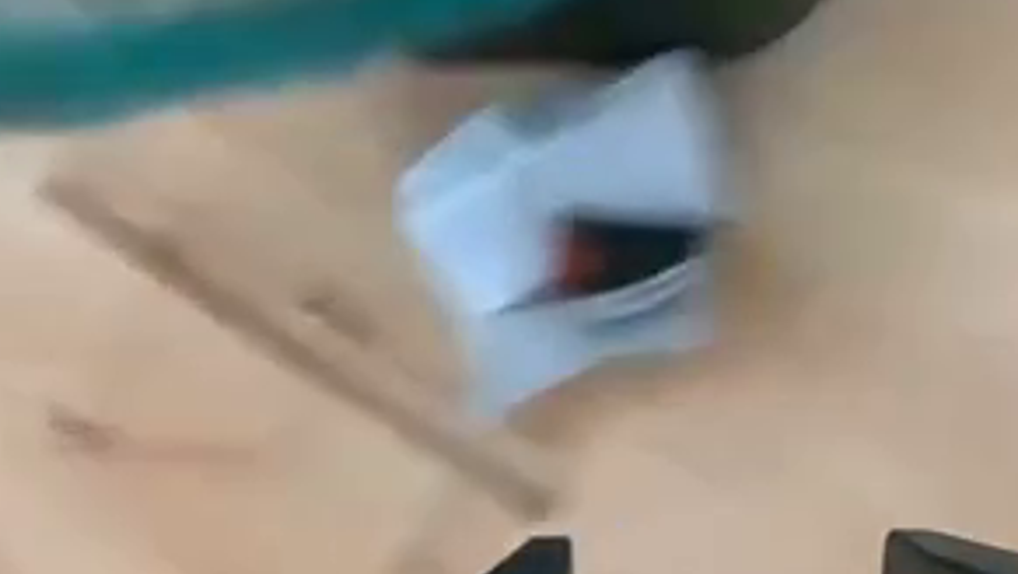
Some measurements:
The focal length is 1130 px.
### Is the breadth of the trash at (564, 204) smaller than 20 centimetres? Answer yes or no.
yes

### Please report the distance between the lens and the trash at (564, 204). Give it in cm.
27.7 centimetres

